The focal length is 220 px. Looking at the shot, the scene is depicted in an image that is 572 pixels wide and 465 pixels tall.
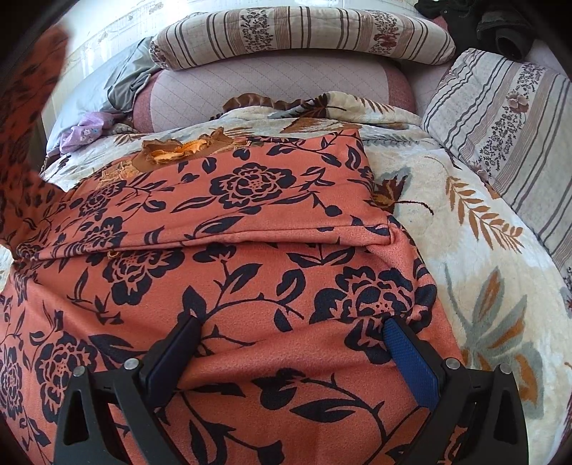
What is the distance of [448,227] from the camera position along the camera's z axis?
162 mm

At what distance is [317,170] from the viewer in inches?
7.81

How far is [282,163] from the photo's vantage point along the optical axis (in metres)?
0.21

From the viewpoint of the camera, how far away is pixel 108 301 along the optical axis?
10.8 cm

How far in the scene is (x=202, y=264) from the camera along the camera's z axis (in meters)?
0.13

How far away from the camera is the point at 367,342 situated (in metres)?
0.09

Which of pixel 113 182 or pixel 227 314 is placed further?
pixel 113 182

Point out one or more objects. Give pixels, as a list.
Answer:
- blanket (483, 286)

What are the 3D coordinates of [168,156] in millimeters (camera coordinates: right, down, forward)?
(-166, -131, 247)

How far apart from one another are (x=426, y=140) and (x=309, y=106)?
9.77 inches

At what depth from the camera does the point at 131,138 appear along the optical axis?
1.333 ft

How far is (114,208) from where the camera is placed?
0.556 feet

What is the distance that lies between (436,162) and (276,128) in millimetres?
270

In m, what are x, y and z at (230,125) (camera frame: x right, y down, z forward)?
(-0.112, -0.241, 0.358)

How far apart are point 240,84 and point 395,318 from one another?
547 millimetres

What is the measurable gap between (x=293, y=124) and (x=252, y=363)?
40.6cm

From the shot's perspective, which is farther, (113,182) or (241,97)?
(241,97)

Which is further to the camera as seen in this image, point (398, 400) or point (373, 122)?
point (373, 122)
